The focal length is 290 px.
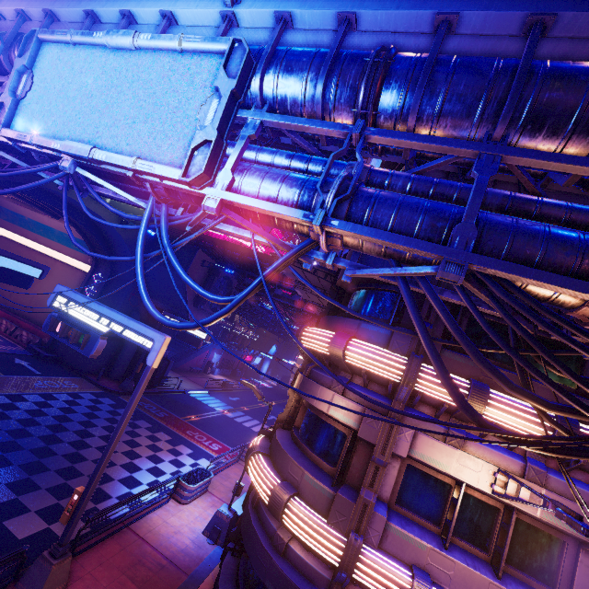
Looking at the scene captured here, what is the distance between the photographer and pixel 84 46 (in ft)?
24.7

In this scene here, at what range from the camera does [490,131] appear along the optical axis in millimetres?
5438

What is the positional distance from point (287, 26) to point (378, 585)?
1302cm

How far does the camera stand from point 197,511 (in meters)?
13.6

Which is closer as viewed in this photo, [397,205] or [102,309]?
[397,205]

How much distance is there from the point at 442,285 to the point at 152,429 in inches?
813

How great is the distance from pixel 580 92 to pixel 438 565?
1007 centimetres

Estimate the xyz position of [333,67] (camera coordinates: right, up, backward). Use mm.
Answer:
(816, 4733, -6145)

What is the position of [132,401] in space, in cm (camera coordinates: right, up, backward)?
(-480, -319, -876)

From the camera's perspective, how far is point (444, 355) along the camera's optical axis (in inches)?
326

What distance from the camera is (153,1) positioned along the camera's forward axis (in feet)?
26.0

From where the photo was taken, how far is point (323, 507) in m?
7.84

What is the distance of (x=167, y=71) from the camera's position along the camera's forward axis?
6.54 m

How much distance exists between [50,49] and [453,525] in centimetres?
1623

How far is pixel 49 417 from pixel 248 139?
1893 centimetres

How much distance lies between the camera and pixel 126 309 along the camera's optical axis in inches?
1056

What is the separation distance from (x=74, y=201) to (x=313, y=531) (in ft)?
78.4

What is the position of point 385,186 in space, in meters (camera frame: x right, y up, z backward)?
(2.09, 2.49, -6.79)

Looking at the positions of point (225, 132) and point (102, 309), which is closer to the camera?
point (225, 132)

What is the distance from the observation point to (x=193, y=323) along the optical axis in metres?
6.82

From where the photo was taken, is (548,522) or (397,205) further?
(548,522)

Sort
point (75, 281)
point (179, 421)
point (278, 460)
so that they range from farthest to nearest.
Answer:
1. point (75, 281)
2. point (179, 421)
3. point (278, 460)

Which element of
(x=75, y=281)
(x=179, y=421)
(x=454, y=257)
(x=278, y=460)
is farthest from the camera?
(x=75, y=281)
